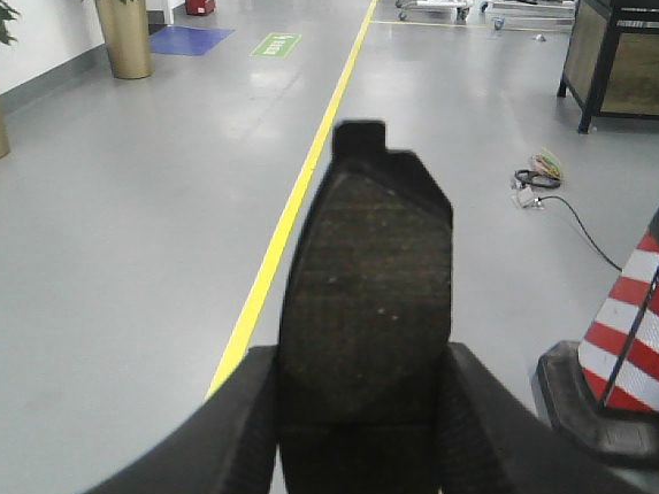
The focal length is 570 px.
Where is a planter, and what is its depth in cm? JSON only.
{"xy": [129, 26], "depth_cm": 345.0}
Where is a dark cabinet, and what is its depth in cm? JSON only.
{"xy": [651, 46], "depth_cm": 278.5}
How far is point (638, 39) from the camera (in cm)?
277.7
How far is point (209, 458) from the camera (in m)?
0.076
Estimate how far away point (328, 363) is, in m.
0.112
